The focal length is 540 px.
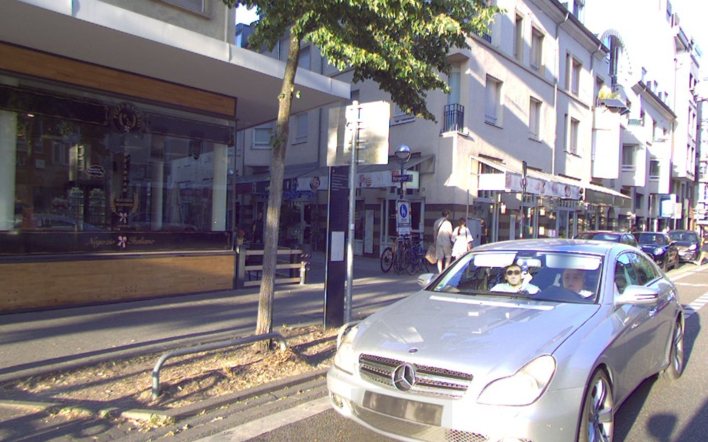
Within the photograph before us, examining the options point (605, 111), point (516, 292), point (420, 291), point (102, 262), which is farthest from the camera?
point (605, 111)

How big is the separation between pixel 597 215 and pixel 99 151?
26.0m

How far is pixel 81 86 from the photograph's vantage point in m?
8.02

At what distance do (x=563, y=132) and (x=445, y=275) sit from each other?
2210 centimetres

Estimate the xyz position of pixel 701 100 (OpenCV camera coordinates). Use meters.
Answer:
(30.59, -10.21, 49.66)

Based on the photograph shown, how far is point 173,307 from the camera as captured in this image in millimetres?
8536

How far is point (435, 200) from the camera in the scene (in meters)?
18.2

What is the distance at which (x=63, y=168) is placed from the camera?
1700 cm

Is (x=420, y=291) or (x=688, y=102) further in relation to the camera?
(x=688, y=102)

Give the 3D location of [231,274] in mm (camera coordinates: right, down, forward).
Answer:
(-2368, 1004, 10361)

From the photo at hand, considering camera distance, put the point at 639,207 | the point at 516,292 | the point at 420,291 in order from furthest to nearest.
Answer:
the point at 639,207 → the point at 516,292 → the point at 420,291

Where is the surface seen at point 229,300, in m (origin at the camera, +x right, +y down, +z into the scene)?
(-2.14, 1.32, 9.26)

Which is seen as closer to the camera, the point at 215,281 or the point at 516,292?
the point at 516,292

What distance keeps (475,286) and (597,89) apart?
26.9 metres

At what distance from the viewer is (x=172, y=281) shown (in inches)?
369

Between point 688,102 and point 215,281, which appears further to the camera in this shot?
point 688,102

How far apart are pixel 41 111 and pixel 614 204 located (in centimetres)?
3197

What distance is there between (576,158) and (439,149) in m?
11.4

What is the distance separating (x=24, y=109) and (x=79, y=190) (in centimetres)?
1017

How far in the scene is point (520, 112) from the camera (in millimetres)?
21195

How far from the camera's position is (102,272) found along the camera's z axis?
329 inches

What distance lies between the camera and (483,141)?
18826mm

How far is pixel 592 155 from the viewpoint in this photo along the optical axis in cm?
2814
